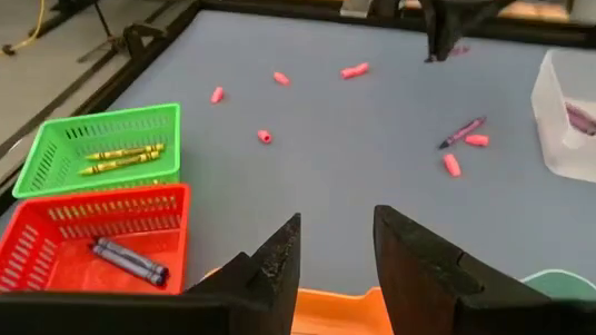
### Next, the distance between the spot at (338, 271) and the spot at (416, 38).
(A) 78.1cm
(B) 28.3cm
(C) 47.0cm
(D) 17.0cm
C

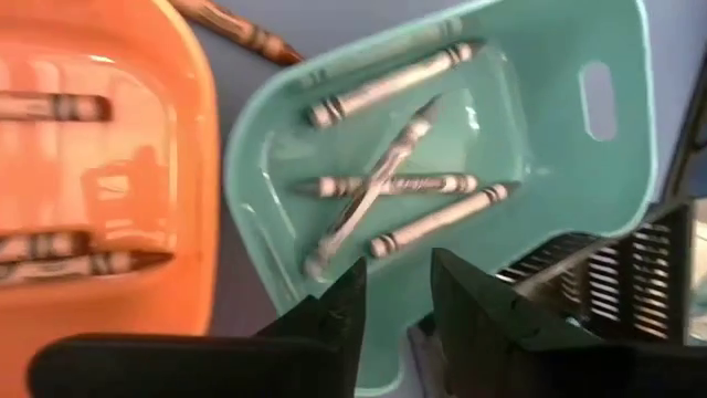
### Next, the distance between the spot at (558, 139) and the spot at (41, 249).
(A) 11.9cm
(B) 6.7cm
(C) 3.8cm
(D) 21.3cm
D

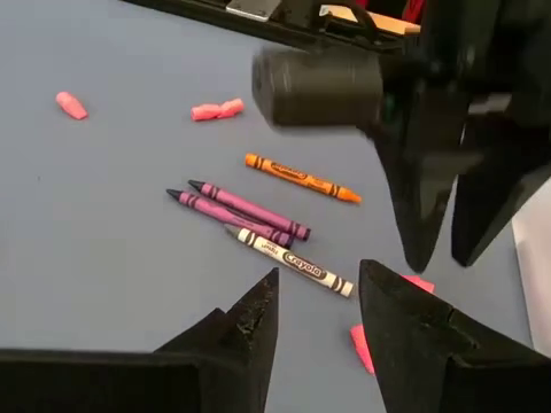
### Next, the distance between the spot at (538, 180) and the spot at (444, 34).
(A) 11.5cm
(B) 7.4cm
B

